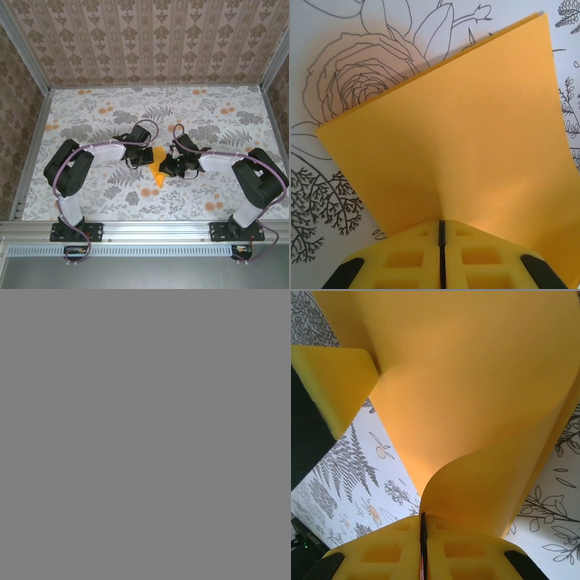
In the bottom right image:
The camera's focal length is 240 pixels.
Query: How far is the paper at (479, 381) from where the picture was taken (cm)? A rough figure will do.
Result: 8 centimeters.
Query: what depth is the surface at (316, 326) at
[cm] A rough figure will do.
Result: 13 centimeters.
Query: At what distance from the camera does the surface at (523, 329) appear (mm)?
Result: 65 millimeters.
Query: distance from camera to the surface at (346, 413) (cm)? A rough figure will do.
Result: 9 centimeters.
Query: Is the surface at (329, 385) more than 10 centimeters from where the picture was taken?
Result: No.
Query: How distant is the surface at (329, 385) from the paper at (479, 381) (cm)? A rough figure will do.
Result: 5 centimeters.
